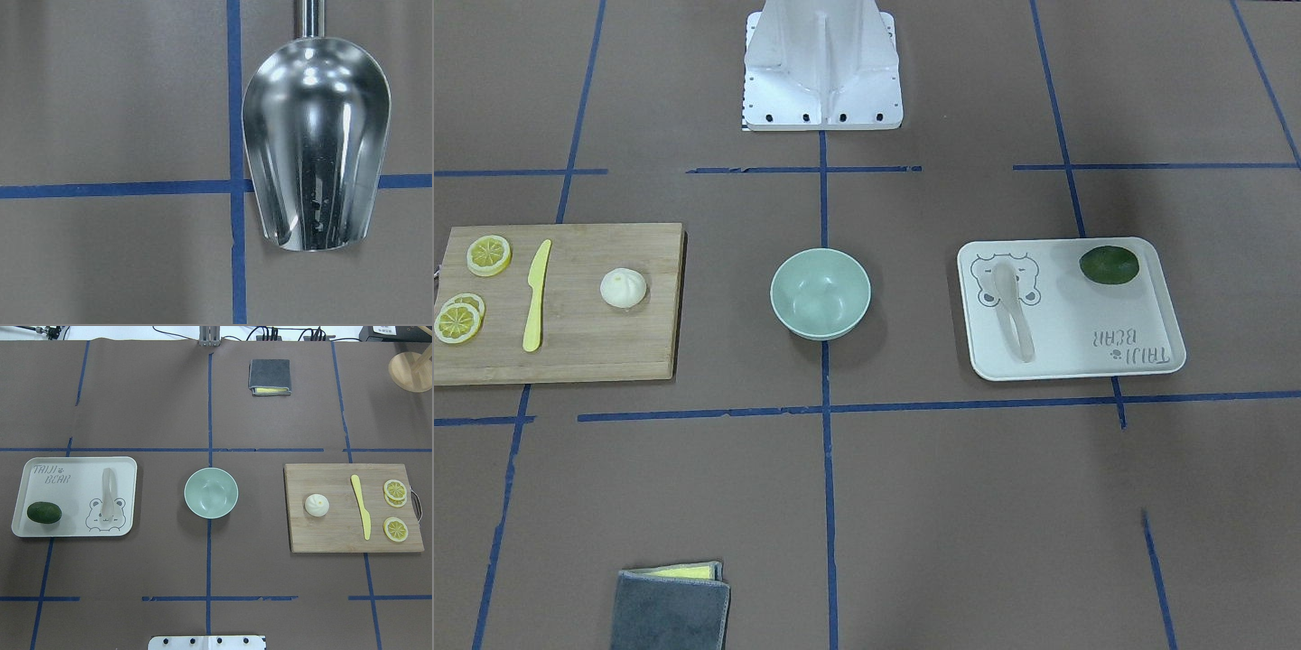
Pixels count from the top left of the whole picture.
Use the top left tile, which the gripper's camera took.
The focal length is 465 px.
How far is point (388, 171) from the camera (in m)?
0.341
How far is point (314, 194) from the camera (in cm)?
31.6
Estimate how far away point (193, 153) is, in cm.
35.6
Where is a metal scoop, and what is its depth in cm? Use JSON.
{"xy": [316, 155], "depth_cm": 31.1}
